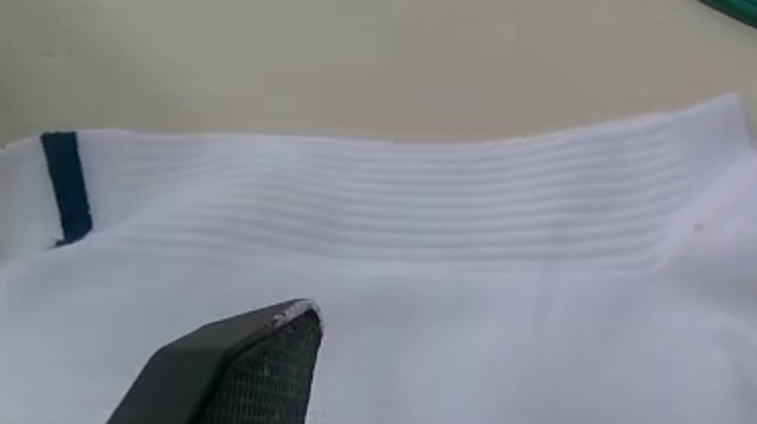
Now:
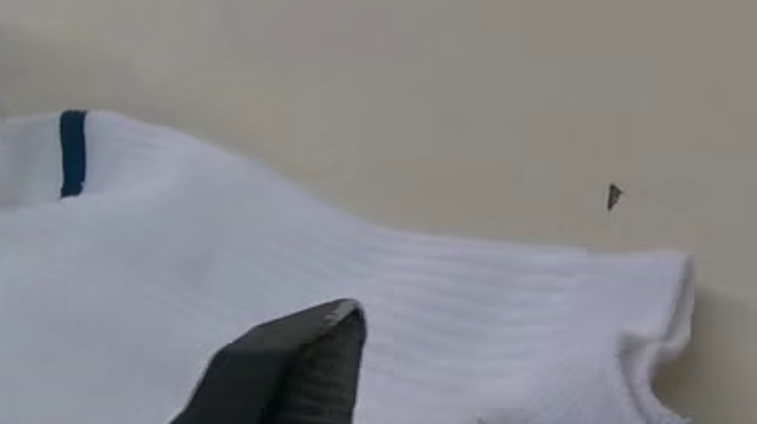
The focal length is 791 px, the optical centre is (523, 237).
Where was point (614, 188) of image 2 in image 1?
hidden
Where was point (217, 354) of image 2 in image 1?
on the gripper
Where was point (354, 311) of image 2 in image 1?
on the gripper
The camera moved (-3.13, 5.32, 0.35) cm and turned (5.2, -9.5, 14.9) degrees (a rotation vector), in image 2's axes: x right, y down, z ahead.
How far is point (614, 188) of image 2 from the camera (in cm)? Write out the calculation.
In image 1: hidden, so can't triangulate
Depth by eye ≈ 16.2 cm
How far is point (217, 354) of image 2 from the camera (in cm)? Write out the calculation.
In image 1: it moves with the camera, so can't triangulate
Depth by eye ≈ 7.6 cm
